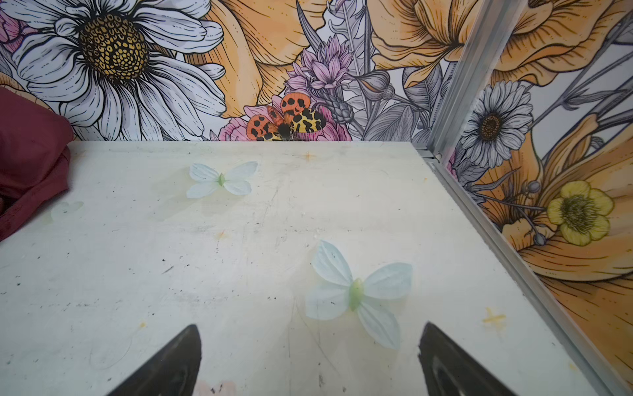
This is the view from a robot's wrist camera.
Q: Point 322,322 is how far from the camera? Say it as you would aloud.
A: Nineteen centimetres
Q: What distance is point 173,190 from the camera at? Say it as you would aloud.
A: Thirty-one centimetres
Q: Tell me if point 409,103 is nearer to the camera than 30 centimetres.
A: Nope
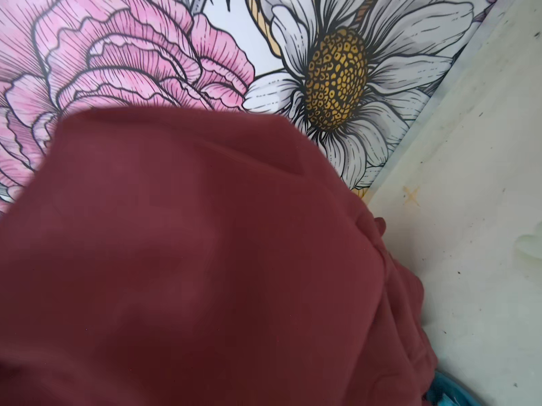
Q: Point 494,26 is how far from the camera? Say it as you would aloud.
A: Twenty-two centimetres
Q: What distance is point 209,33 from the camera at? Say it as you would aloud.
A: Twenty-one centimetres
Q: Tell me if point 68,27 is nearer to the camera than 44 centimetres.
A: Yep
